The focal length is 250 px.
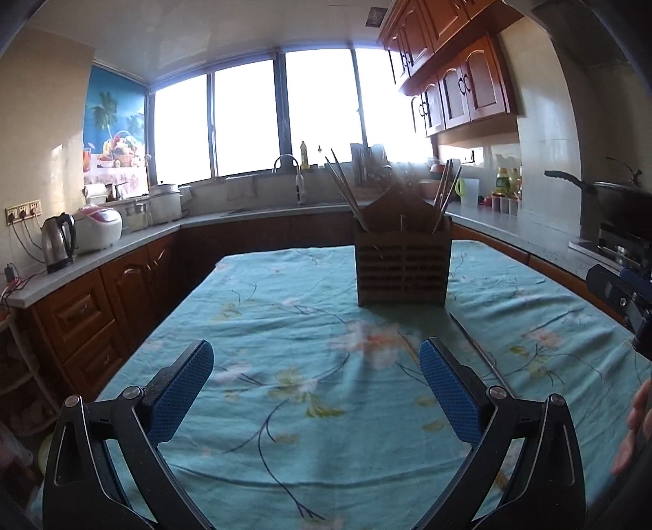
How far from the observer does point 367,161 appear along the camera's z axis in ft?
5.30

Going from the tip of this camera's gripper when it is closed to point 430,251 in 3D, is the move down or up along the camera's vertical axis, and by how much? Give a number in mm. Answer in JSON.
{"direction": "up", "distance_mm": 58}

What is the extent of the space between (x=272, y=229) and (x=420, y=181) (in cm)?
115.5

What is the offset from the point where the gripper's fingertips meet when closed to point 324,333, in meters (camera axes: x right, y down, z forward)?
(0.014, 0.051, 0.190)

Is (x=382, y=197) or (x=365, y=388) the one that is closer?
(x=365, y=388)

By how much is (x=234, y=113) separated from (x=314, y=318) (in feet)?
7.17

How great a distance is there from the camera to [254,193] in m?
1.87

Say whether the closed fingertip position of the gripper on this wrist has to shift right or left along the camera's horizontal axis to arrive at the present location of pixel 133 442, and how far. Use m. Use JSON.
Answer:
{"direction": "left", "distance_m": 0.046}

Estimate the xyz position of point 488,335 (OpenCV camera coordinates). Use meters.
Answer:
(0.228, 0.088, 0.262)

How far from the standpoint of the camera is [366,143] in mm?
1899

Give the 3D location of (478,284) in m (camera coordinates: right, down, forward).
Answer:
(0.312, 0.032, 0.402)

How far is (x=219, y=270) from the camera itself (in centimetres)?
59.7

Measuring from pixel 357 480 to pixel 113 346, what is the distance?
1.10m

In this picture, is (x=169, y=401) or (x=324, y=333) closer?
(x=169, y=401)

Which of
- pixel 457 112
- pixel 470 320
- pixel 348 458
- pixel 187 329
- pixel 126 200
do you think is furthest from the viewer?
pixel 126 200

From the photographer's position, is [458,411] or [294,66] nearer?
[458,411]

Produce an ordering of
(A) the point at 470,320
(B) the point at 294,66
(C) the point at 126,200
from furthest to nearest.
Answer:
(B) the point at 294,66, (C) the point at 126,200, (A) the point at 470,320

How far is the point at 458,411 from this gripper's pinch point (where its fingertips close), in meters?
0.08

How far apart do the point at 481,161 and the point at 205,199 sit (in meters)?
2.10

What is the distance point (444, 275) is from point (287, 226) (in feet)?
3.77

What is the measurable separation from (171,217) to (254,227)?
0.79 meters

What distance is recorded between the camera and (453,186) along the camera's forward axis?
0.34 metres

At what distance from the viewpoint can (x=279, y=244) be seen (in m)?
1.44

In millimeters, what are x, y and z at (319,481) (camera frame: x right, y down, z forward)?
(4, 151, 131)

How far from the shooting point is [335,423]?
0.606ft

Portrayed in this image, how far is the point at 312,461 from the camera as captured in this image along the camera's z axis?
0.15 m

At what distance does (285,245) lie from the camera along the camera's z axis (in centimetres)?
144.2
